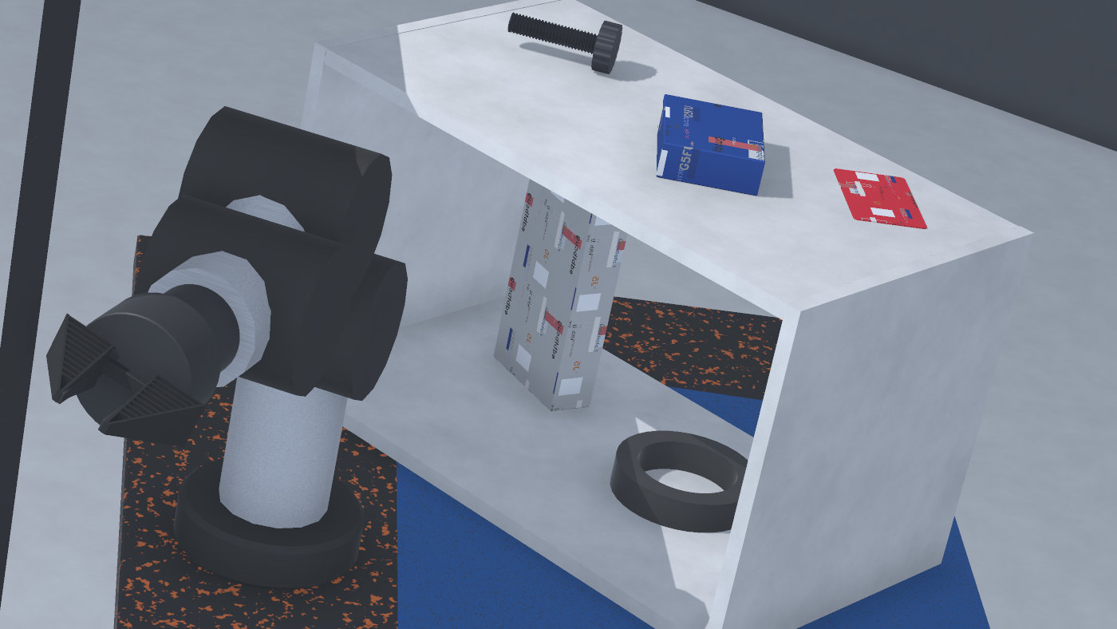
Input: how far is the point at (174, 389) from the box at (558, 298) in real life
Reply in plain English.
Output: approx 67 cm
Input: i need the depth for the card at (879, 199)
Reply in plain English.
Output: About 230 cm from the camera.
Input: Distance from the card at (879, 199) to the bolt at (574, 38)? Reply in plain English.
Output: I get 27 cm.
Input: What's the distance between the point at (384, 47) and the point at (497, 444)? Reply in plain English.
Output: ~31 cm
